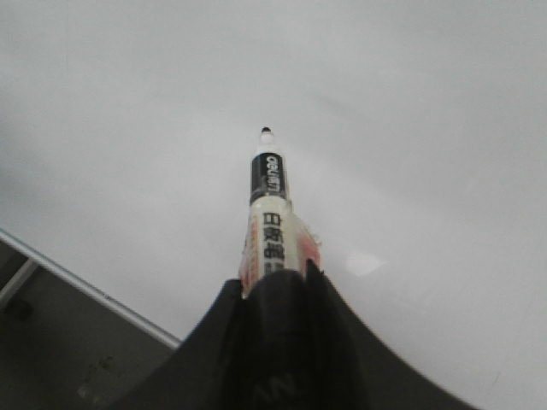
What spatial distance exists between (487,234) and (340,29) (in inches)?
6.05

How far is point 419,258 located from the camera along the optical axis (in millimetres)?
272

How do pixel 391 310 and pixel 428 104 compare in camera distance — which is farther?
pixel 391 310

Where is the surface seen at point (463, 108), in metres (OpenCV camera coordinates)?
(0.106, -0.050, 0.239)

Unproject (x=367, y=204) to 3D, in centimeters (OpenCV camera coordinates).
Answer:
(6.0, 0.6, 27.9)

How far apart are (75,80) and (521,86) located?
13.85 inches

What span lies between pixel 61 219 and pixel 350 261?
1.116 ft

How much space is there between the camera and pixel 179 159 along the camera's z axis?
351mm

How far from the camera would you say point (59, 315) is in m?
1.06

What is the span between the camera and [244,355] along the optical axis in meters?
0.08

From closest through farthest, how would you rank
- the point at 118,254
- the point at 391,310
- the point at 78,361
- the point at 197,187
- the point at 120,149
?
the point at 391,310
the point at 197,187
the point at 120,149
the point at 118,254
the point at 78,361

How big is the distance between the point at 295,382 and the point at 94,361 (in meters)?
1.07

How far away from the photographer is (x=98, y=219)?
0.44 metres

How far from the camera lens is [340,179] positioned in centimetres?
28.4

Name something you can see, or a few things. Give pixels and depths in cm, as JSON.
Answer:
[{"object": "marker", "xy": [272, 222], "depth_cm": 13.2}]

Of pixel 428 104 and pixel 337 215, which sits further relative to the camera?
pixel 337 215

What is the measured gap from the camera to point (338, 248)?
296 millimetres

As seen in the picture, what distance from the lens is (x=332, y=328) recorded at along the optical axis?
0.09 meters
